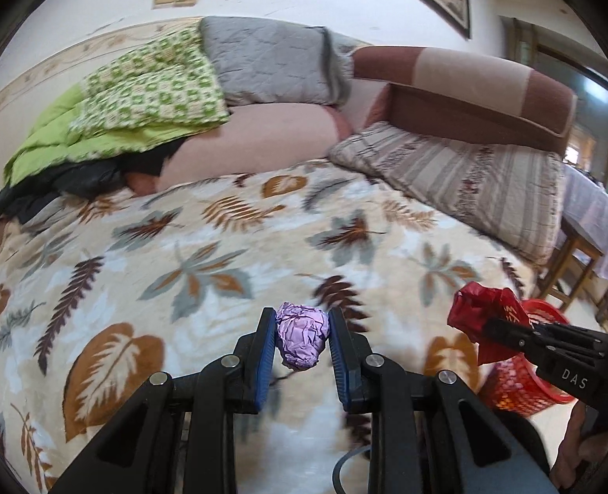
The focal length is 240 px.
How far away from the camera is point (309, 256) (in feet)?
1.18

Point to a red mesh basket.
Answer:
(528, 387)

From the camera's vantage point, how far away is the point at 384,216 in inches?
18.94

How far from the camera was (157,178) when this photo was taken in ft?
1.81

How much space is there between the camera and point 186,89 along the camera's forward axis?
0.49 meters

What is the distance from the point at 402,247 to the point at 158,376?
0.40 metres

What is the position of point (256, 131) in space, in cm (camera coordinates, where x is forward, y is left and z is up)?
(65.5, 14.3, 34.7)

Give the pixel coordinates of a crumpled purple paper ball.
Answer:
(302, 335)

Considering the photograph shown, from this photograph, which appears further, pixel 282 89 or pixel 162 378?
pixel 282 89

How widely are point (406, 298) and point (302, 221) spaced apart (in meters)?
0.23

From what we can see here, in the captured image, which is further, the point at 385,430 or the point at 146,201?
the point at 146,201

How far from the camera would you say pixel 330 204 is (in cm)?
50.7

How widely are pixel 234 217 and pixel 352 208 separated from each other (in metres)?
0.24

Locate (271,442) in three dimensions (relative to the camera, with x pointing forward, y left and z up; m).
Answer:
(0.145, 0.026, -0.156)

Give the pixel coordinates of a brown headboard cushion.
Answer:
(481,89)

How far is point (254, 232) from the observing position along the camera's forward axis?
39.7 centimetres

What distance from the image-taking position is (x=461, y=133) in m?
0.63

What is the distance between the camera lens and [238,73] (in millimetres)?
593

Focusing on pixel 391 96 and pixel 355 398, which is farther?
pixel 391 96

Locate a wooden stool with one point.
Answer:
(571, 258)

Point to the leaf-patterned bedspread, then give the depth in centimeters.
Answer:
(187,266), 31.1 centimeters

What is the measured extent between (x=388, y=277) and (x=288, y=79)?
0.78 metres

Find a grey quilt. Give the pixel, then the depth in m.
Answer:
(273, 58), 0.646 m
